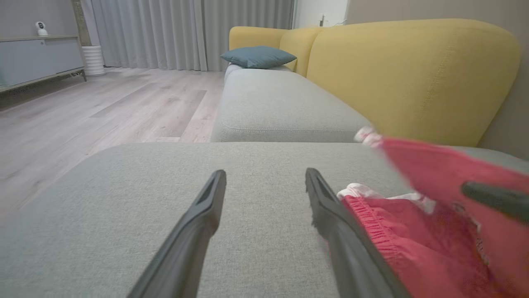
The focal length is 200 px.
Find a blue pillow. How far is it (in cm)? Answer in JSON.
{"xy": [250, 57], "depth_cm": 156.2}
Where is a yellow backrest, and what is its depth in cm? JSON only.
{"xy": [421, 73], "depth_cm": 57.1}
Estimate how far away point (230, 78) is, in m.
1.257
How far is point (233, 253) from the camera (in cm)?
21.0
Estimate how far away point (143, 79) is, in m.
2.585
